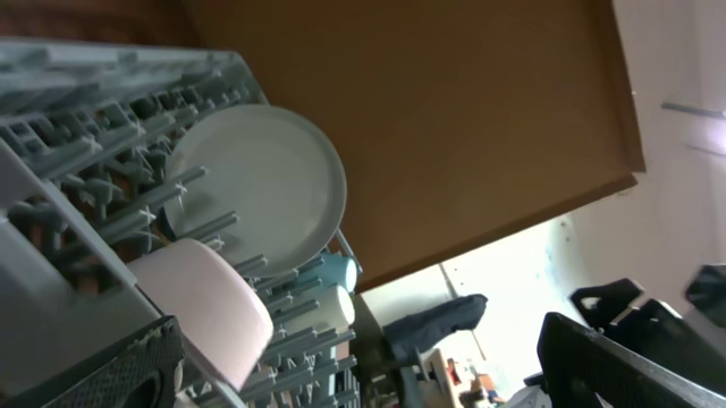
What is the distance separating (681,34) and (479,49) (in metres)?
2.804

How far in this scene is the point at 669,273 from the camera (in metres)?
3.197

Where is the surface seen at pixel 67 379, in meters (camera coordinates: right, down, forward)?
(-0.051, 0.030, 0.063)

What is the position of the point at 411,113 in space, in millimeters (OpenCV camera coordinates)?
(100, -195, 793)

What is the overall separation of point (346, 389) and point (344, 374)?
4.8cm

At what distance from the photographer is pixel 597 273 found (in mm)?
3244

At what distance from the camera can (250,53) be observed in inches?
29.93

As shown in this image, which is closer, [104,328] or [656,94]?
[104,328]

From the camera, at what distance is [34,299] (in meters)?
0.174

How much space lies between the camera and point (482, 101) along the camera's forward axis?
77.6 centimetres

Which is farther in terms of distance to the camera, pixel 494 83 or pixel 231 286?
pixel 494 83

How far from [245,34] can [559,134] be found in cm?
69.5

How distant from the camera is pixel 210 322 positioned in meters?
0.207

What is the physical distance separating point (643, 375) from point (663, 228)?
3.879 meters

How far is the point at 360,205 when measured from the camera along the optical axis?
0.881m

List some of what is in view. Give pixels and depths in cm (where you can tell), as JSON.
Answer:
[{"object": "small blue cup", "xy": [342, 272], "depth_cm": 55.9}, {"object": "dishwasher rack", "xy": [68, 78]}]

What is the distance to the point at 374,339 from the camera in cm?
286.4

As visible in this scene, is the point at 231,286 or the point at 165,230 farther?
the point at 165,230
